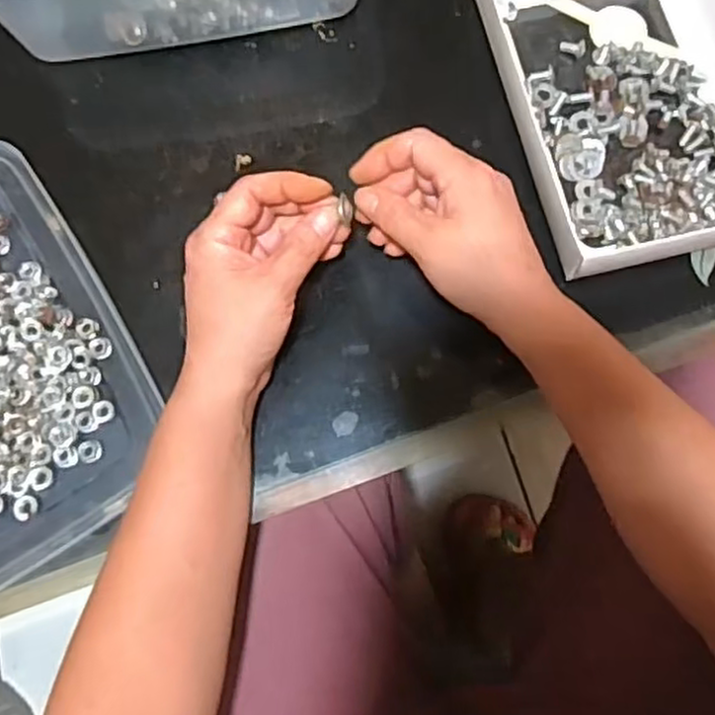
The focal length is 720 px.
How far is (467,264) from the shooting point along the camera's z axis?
0.346 metres

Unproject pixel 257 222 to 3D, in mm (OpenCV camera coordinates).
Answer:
(-53, -72, 385)

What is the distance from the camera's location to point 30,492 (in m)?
0.400

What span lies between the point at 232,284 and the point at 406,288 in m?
0.106

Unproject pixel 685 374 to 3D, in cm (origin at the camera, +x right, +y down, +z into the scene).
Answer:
(18.6, 1.0, 40.2)

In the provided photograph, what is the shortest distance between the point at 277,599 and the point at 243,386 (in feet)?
0.480

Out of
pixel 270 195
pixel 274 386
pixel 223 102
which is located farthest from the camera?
pixel 223 102

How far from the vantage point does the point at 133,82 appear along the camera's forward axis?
462 millimetres

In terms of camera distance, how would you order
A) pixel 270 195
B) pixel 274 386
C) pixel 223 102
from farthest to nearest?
pixel 223 102, pixel 274 386, pixel 270 195

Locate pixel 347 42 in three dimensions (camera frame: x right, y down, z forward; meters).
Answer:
(-0.007, -0.203, 0.455)

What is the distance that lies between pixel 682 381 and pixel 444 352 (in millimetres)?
135

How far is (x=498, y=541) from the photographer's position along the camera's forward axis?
759mm

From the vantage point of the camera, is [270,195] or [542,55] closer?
[270,195]

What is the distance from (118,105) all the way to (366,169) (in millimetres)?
185

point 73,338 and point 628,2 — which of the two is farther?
point 628,2

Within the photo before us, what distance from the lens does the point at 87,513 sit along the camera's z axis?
0.404m

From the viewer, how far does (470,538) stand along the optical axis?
77.2cm

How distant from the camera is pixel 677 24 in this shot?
43.2 centimetres

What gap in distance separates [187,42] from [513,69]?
207 millimetres

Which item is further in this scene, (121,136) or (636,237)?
(121,136)

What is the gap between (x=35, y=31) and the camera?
45.8cm

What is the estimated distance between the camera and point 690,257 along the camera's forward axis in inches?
16.36

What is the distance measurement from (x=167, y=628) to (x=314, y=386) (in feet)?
0.466
